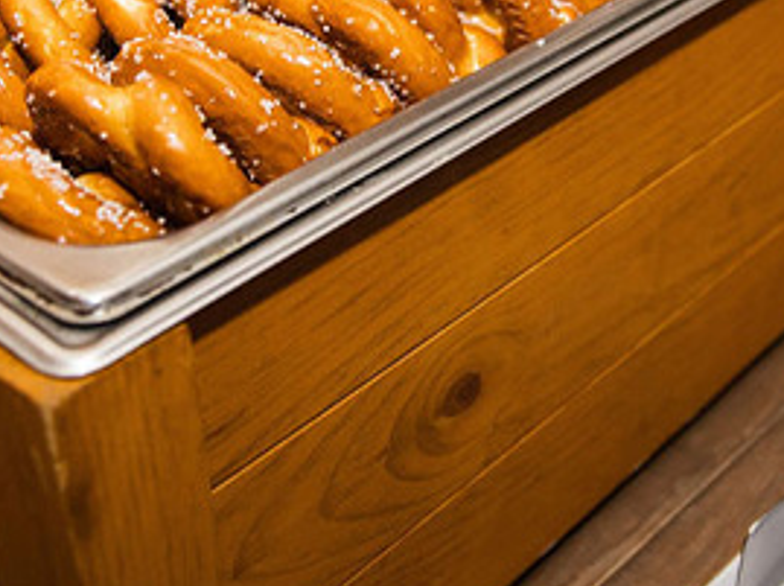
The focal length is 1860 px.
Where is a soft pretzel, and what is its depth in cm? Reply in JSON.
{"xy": [228, 103], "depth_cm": 64.0}
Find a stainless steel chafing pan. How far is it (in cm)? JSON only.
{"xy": [252, 231], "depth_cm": 61.2}
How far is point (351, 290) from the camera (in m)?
0.659
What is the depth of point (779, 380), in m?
0.923
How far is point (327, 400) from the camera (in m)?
0.665
